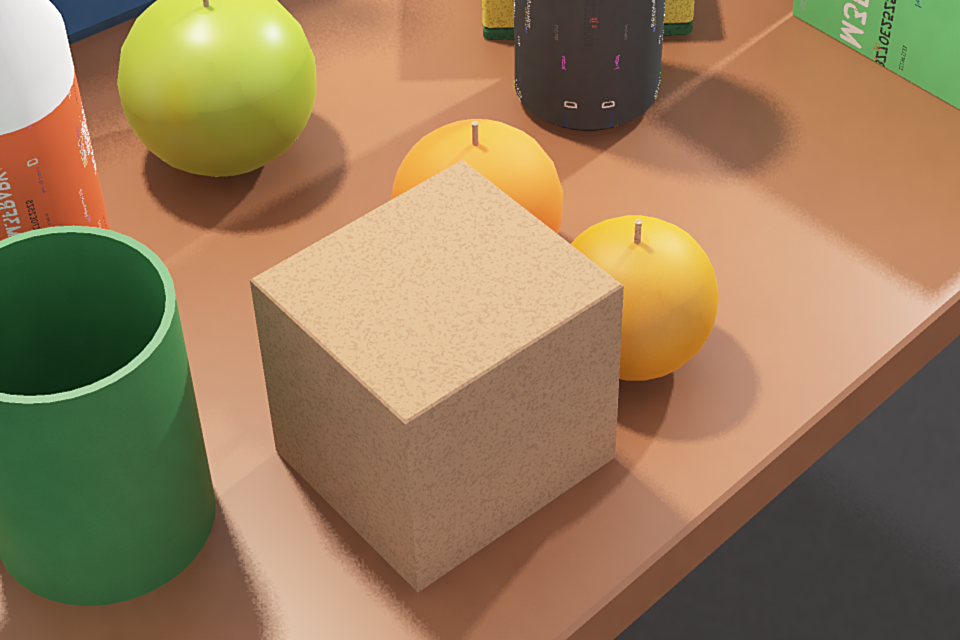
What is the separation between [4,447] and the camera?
1.904 ft

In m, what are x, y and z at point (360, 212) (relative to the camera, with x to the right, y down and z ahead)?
(-0.050, -0.045, 0.772)

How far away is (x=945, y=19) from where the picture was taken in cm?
78.9

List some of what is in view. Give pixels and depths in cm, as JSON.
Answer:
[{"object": "box", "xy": [441, 369], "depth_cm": 58.9}]

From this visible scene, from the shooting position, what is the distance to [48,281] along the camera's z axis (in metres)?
0.628

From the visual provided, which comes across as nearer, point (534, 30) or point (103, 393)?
point (103, 393)

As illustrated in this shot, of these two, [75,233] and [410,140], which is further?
[410,140]

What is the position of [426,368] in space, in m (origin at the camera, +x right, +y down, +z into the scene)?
(-0.017, 0.015, 0.589)

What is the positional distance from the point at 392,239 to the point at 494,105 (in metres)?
0.203

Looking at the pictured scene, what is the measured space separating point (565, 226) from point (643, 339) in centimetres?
10.9

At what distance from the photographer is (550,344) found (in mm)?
604

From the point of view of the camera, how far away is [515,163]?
27.68 inches

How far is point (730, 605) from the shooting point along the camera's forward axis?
1662 millimetres

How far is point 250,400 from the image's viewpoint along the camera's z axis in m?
0.701

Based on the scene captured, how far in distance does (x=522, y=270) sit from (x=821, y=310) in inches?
6.39

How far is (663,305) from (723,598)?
1046mm

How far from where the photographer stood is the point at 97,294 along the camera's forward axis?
635 mm
